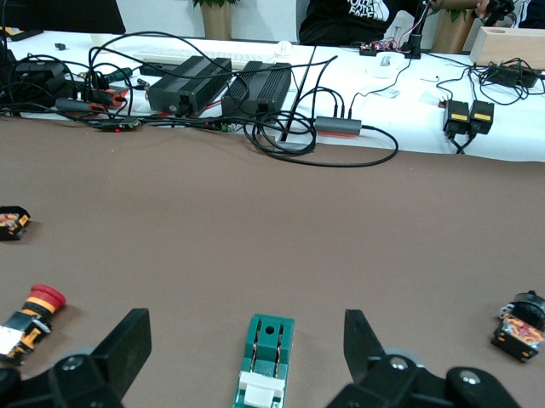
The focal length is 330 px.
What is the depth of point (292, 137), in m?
0.668
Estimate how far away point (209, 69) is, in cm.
82.0
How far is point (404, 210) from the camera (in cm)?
50.7
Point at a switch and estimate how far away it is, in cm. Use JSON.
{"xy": [265, 362], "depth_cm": 30.3}
